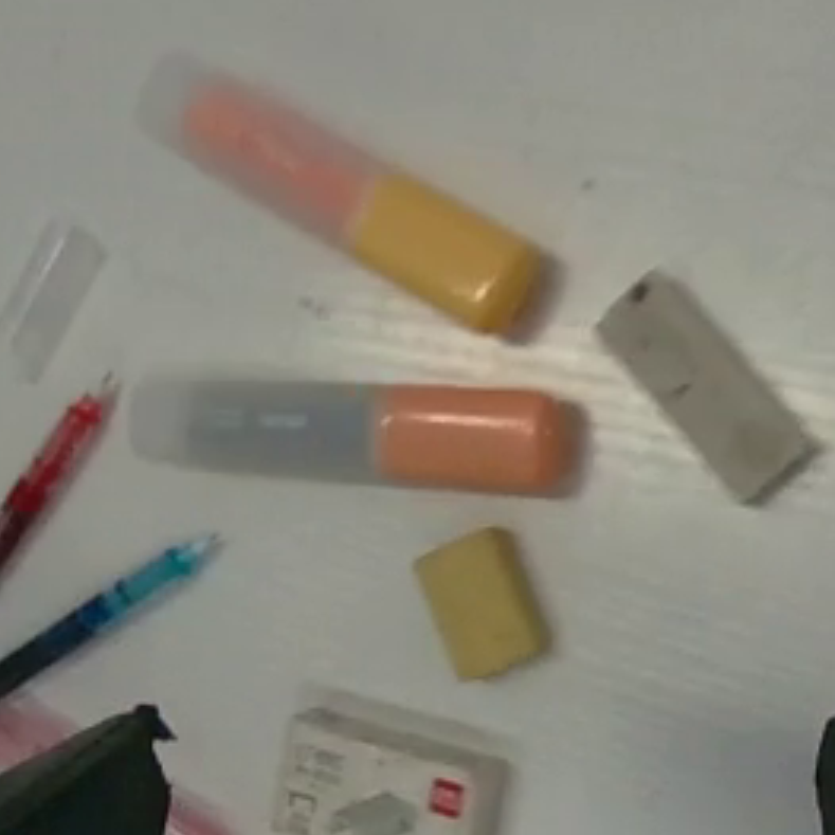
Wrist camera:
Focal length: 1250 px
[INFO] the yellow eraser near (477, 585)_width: 1 inch
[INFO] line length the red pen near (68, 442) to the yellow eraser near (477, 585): 5 inches
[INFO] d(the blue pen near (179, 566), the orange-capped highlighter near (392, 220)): 4 inches
